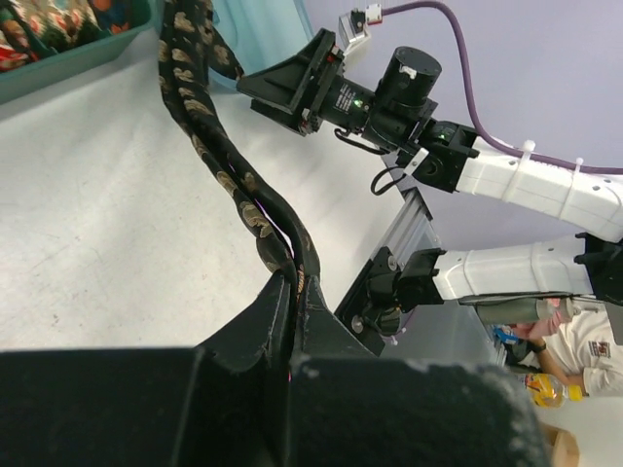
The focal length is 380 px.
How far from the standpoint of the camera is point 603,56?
57.1cm

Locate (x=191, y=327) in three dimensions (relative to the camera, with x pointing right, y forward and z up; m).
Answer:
(-0.140, 0.451, -0.106)

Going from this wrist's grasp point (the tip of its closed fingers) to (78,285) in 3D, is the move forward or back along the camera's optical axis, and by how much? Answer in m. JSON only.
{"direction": "forward", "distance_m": 0.227}

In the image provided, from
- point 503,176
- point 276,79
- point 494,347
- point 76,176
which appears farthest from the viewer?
point 494,347

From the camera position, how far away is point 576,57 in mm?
587

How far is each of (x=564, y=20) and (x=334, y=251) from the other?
49.4cm

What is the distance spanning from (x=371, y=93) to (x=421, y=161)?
103mm

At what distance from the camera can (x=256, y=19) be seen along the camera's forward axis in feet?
2.03

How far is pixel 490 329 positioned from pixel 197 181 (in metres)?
0.89

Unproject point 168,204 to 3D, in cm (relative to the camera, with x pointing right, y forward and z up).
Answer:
(-16.9, 46.0, 4.0)

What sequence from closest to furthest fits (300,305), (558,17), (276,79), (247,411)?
(247,411) < (300,305) < (276,79) < (558,17)

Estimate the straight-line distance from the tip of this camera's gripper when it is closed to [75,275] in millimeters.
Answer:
322

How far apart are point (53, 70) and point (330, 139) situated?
44.9cm

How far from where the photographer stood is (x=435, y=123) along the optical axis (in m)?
0.44

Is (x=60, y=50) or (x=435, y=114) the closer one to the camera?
(x=60, y=50)

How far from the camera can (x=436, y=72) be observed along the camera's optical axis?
0.40 m

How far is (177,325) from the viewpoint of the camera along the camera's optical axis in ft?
1.45

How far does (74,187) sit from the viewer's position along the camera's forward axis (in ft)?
1.28

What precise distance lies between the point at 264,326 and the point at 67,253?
0.37 meters

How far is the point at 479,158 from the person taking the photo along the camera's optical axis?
1.390 feet

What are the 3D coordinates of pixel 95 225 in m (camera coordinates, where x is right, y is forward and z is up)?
(-0.224, 0.398, 0.013)

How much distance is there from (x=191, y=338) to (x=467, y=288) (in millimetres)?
376

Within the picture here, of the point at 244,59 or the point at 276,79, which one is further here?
the point at 244,59

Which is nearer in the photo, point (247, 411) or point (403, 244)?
point (247, 411)

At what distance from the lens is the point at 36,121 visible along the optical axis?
1.236 ft

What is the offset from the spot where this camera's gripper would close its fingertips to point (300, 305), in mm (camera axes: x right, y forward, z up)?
(2, -41, -2)

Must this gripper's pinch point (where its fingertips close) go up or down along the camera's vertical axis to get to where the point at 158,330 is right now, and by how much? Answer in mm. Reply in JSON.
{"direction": "down", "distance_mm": 86}
